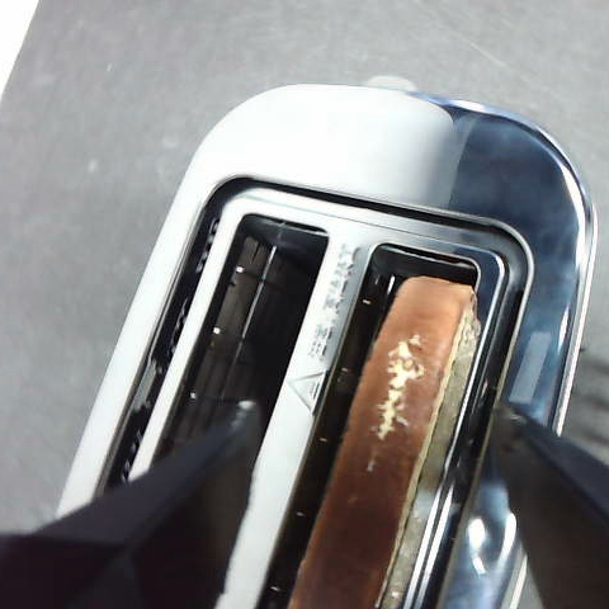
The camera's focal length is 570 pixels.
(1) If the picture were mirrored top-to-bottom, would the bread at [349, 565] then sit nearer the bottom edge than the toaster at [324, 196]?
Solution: no
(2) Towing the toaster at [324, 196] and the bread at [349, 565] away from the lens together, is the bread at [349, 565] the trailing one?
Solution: yes
